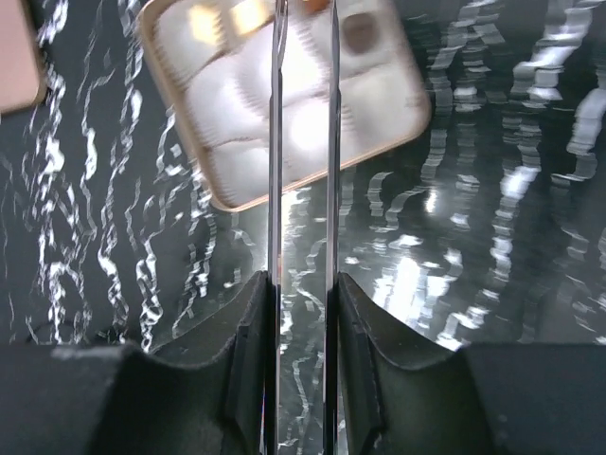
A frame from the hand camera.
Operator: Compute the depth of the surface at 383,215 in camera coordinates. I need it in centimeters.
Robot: The surface at 383,215 sits about 33.5 cm away.
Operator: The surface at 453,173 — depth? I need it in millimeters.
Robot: 312 mm or so.
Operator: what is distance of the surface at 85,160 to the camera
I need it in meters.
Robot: About 0.412 m from the camera.
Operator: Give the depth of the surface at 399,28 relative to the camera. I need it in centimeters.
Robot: That's 30.0 cm.
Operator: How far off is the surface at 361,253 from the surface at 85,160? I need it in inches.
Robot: It comes to 12.7 in.
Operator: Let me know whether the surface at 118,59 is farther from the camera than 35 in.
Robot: No.
